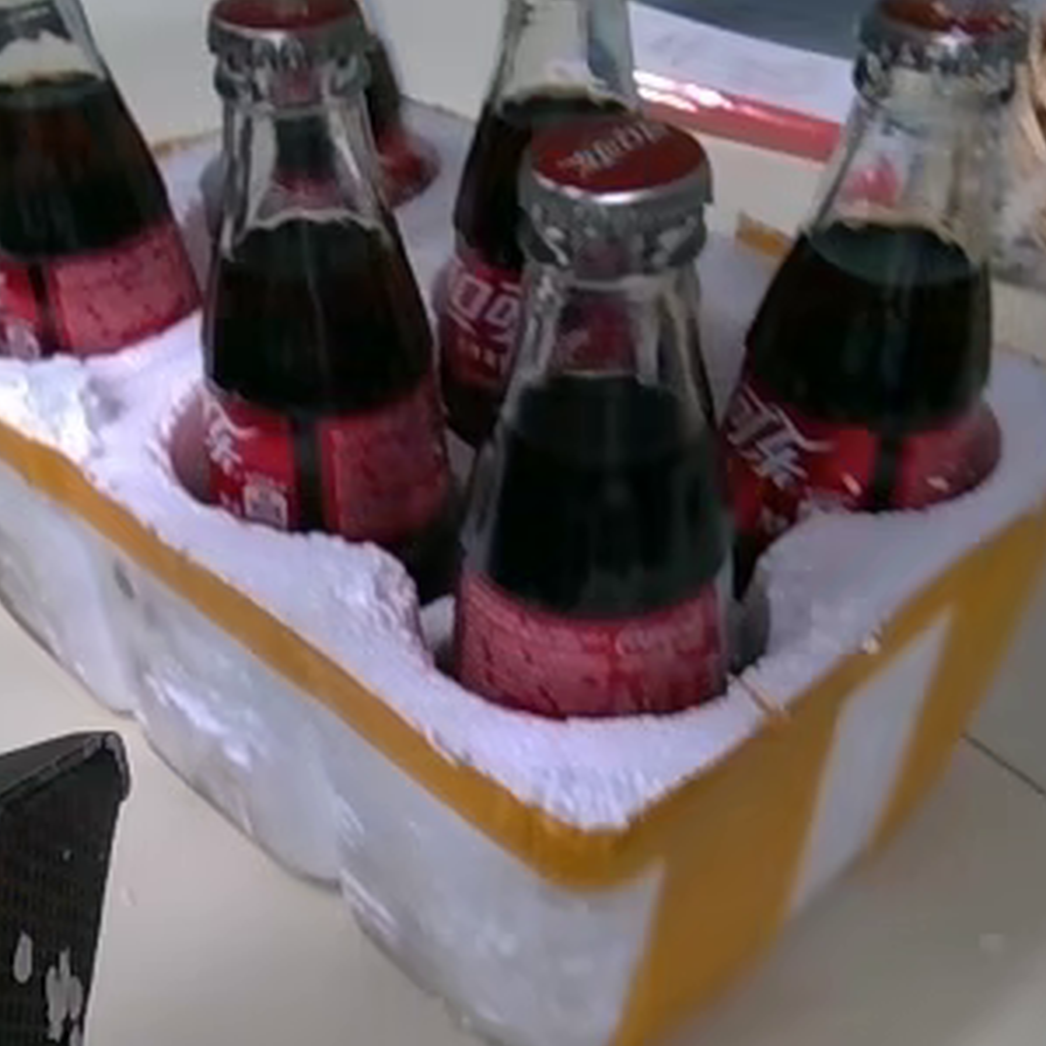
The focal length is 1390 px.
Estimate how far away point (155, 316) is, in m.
0.329
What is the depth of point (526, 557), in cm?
22.6
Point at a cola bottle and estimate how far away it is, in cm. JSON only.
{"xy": [596, 585], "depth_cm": 22.3}
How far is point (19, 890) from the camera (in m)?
0.079
